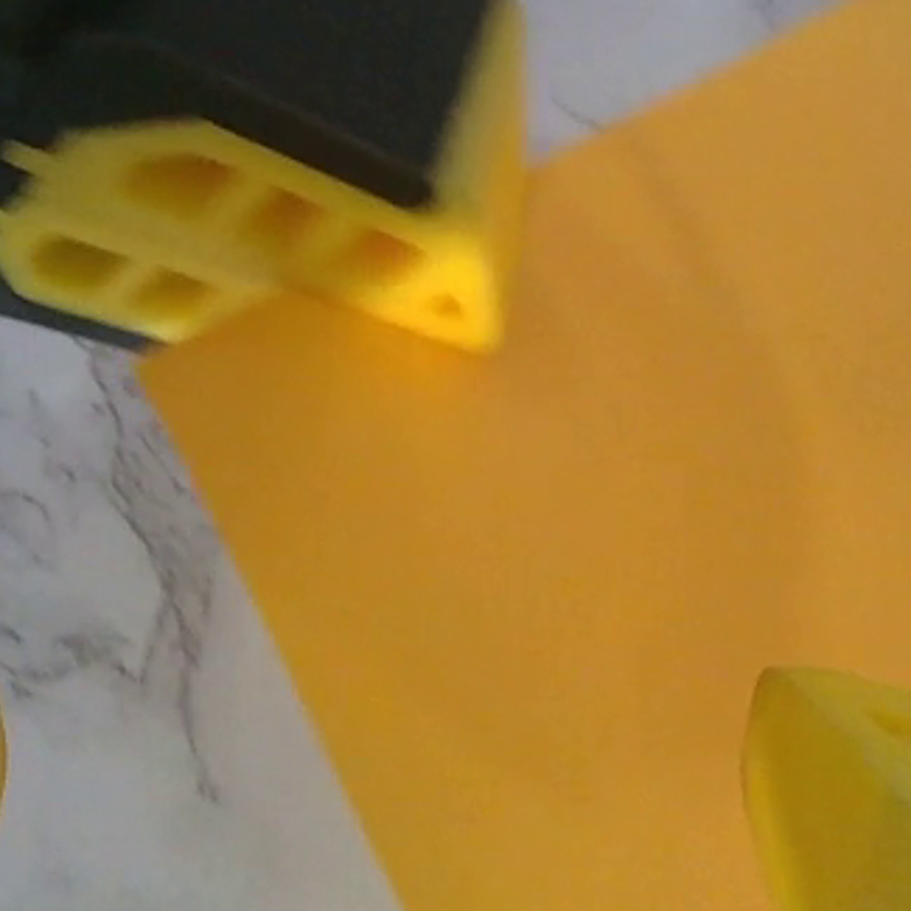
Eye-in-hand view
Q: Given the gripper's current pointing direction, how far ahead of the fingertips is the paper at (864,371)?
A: 9.8 cm
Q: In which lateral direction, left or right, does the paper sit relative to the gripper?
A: Right
